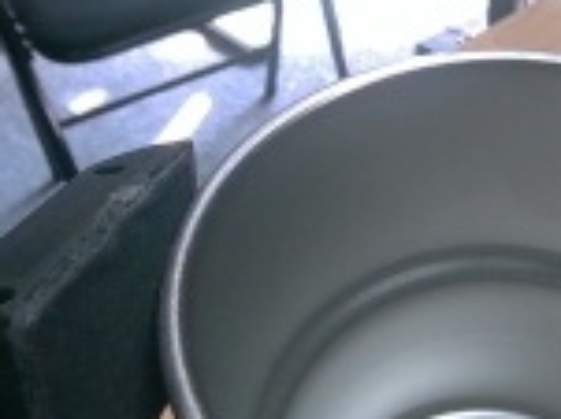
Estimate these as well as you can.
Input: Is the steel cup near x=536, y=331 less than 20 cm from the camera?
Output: Yes
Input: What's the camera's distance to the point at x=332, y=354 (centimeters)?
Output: Estimated at 12.0 cm.
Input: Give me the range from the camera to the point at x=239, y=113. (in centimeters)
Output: Roughly 155.9 cm.
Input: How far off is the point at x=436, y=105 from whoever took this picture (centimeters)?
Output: Estimated at 9.8 cm.
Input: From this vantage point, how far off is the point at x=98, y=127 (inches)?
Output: It's about 62.4 in away.
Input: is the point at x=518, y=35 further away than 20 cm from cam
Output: Yes
